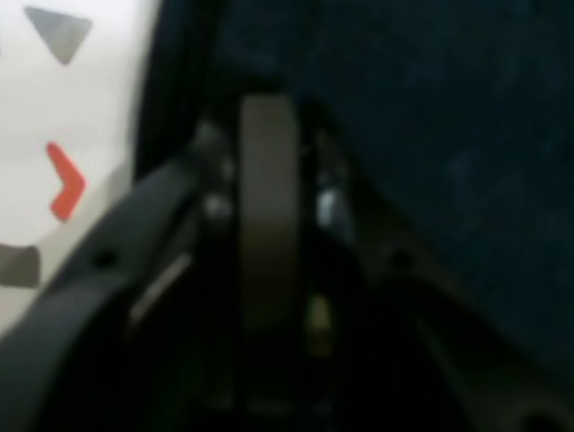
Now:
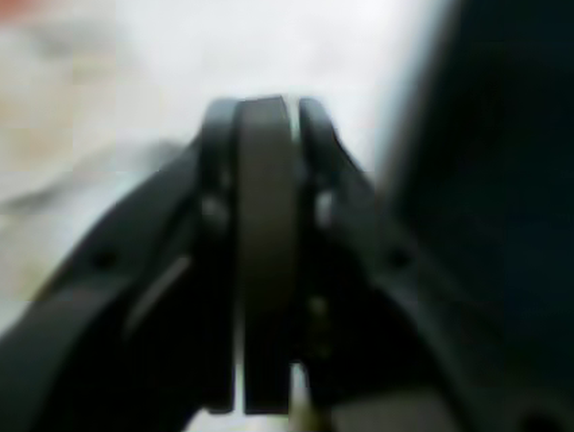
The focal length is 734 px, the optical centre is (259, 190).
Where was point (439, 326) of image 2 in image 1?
on the gripper
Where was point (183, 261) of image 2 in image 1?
on the gripper
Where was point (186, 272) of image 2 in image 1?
on the gripper
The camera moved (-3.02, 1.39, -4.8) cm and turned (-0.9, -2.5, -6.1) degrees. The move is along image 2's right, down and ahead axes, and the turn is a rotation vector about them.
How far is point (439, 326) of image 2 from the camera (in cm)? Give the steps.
Same point in image 1: it moves with the camera, so can't triangulate
Depth by eye ≈ 7.7 cm
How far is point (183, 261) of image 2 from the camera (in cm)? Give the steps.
Same point in image 1: it moves with the camera, so can't triangulate
Depth by eye ≈ 8.9 cm
